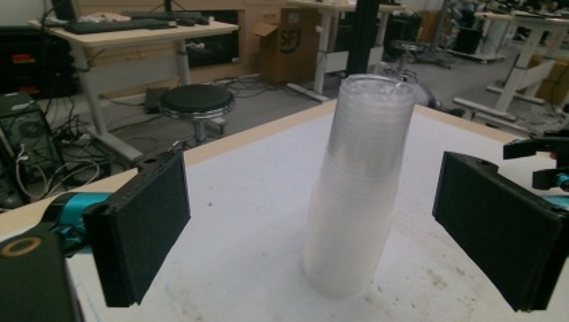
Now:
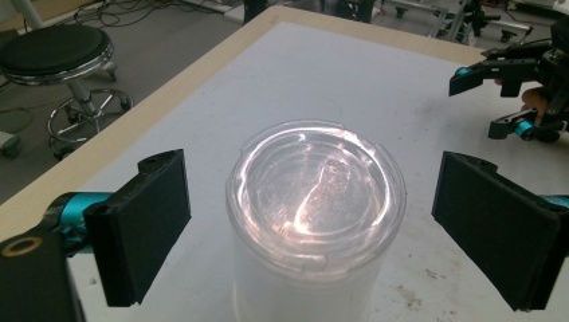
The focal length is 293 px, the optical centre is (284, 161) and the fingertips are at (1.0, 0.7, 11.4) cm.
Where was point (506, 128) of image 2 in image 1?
[547, 179]
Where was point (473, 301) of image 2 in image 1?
[495, 299]
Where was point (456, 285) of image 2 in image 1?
[482, 285]
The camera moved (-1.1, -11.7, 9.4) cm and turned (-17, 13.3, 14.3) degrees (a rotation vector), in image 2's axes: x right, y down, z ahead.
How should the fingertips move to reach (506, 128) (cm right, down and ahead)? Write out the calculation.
In image 1: (547, 179)
Lens distortion: small
Corrected for the turn = (547, 179) rotated by (17, -13.3, -14.3) degrees = (441, 44)
Shift in y = 44 - 128 = -84 px
Pixels from centre = 44 - 161 = -117 px
Depth = (focal length * move down - pixels from centre * move ahead) / shift = (293 * (-11.7) - (-117) * 9.4) / (-84) = (-3428.1 - (-1099.8)) / (-84) = -2328.3 / (-84) = 27.7 cm
Right of the camera: about 21.3 cm
Down from the camera: about -3.2 cm
Offset = (right, down, depth) - fingertips = (21.3, -3.2, 27.7) - (1.0, 0.7, 11.4) = (20.3, -3.9, 16.3) cm
Between the fingers? no
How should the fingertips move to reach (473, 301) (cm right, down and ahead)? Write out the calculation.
In image 1: (495, 299)
Lens distortion: small
Corrected for the turn = (495, 299) rotated by (17, -13.3, -14.3) degrees = (409, 156)
Shift in y = 156 - 301 = -145 px
Pixels from centre = 156 - 161 = -5 px
Depth = (focal length * move down - pixels from centre * move ahead) / shift = (293 * (-11.7) - (-5) * 9.4) / (-145) = (-3428.1 - (-47)) / (-145) = -3381.1 / (-145) = 23.3 cm
Right of the camera: about 15.2 cm
Down from the camera: about 11.3 cm
Offset = (right, down, depth) - fingertips = (15.2, 11.3, 23.3) - (1.0, 0.7, 11.4) = (14.2, 10.6, 11.9) cm
Between the fingers? no
